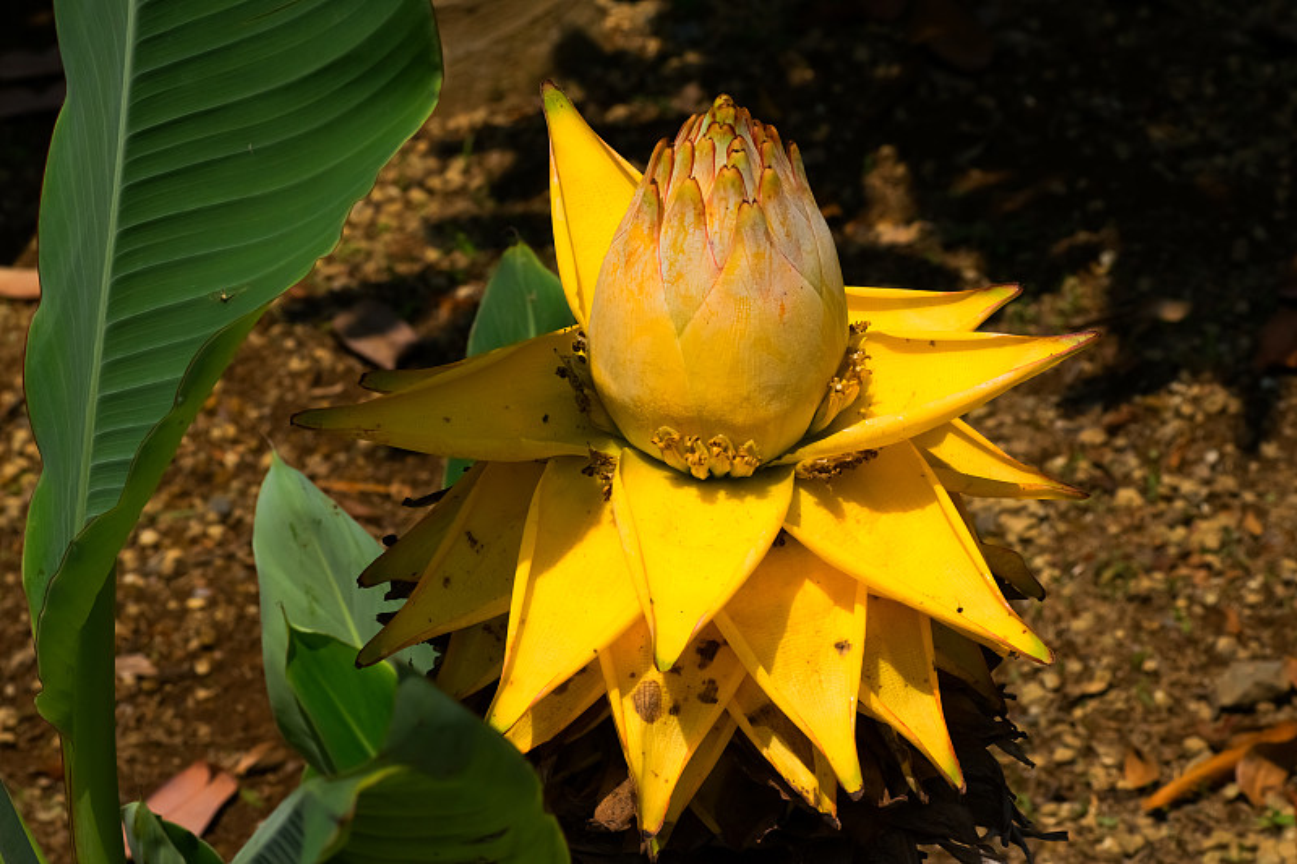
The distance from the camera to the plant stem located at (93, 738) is 24.0 in.
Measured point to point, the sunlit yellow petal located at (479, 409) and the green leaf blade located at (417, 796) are 5.2 in apart.
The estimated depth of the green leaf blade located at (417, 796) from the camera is 19.0 in.
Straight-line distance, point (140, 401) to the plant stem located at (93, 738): 3.8 in.
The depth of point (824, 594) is 21.8 in.
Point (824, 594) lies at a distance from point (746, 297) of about 3.2 in.
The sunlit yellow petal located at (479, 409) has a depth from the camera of 22.9 in.
